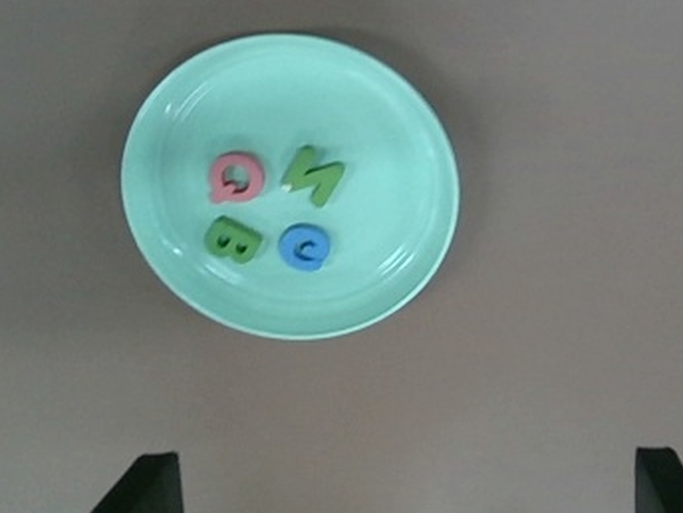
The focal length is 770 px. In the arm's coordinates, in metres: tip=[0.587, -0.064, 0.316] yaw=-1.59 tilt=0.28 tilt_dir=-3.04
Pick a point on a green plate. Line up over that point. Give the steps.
Green plate: at (400, 203)
Where the gripper would land: (415, 89)
Offset right in the image ≈ -0.012 m
Offset up in the image ≈ -0.080 m
Image right, in the arm's axes = (cos(yaw), sin(yaw)) = (cos(-1.59), sin(-1.59)) = (-0.019, -1.000)
Image up, in the arm's axes = (-sin(yaw), cos(yaw)) = (1.000, -0.019)
Move = offset right * image right + offset up * image up = -0.012 * (-0.019, -1.000) + (-0.080) * (1.000, -0.019) = (-0.080, 0.014) m
Goal = tip + move = (0.587, -0.064) + (-0.080, 0.014) = (0.507, -0.050) m
Distance to move = sqrt((-0.080)^2 + 0.014^2) = 0.081 m
Lined up already (within 0.02 m)? 0.081 >= 0.02, so no
